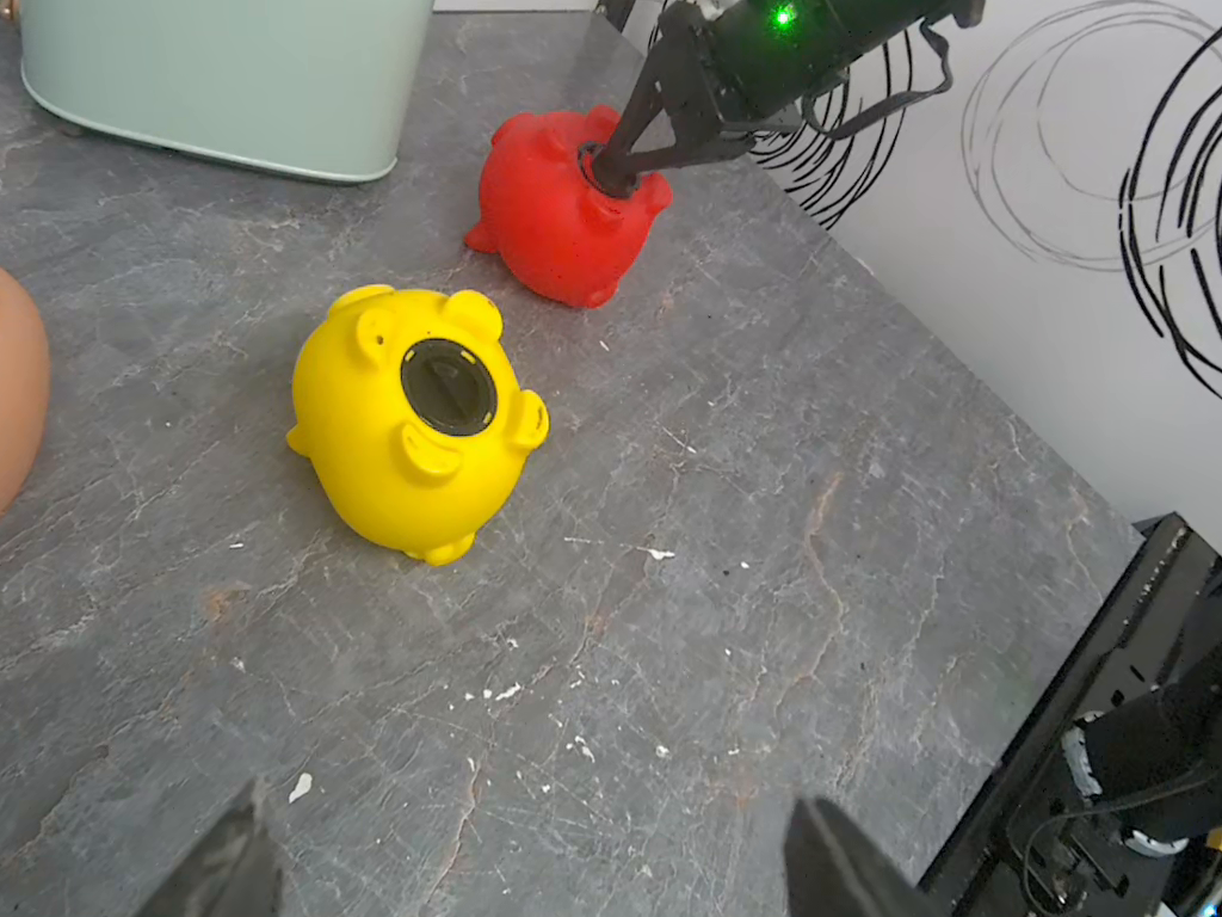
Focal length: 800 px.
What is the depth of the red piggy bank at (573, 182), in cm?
49.3
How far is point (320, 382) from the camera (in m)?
0.347
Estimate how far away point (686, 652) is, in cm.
41.7
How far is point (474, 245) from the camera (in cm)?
55.9
